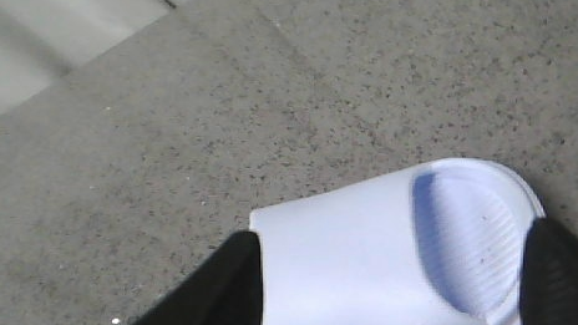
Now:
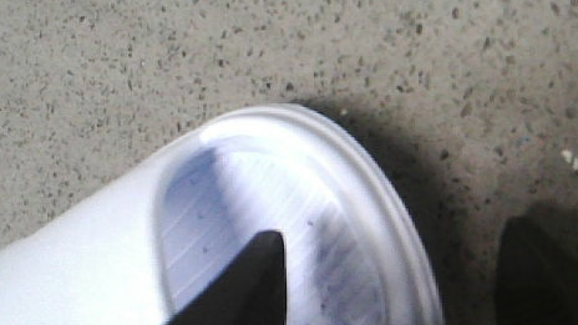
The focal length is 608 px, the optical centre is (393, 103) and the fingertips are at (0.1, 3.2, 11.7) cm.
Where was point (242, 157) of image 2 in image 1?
[449, 182]
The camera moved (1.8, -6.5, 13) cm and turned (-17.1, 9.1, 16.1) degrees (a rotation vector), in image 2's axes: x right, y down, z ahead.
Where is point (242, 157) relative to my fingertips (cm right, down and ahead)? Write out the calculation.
Same point in image 1: (449, 182)
Lens distortion: small
With the camera's turn undone = (449, 182) rotated by (17.1, -9.1, -16.1) degrees = (347, -4)
Disparity in y = -4 − 157 = -161 px
Pixels from centre = -4 − 103 = -107 px
Depth = (focal length × move down − pixels from centre × move ahead) ÷ disparity = (608 × (-6.5) − (-107) × 13) ÷ (-161) = (-3952 − (-1391)) ÷ (-161) = -2561 ÷ (-161) = 15.9 cm
Right of the camera = (x − centre x) × depth ÷ focal length = (242 − 393) × 15.9 ÷ 608 = -3.9 cm
Down from the camera = (y − centre y) × depth ÷ focal length = (157 − 103) × 15.9 ÷ 608 = 1.4 cm
From the fingertips = (right, down, depth) − fingertips = (-3.9, 1.4, 15.9) − (0.1, 3.2, 11.7) = (-4.0, -1.8, 4.2) cm
If I closed now, would that point be between the fingertips? no
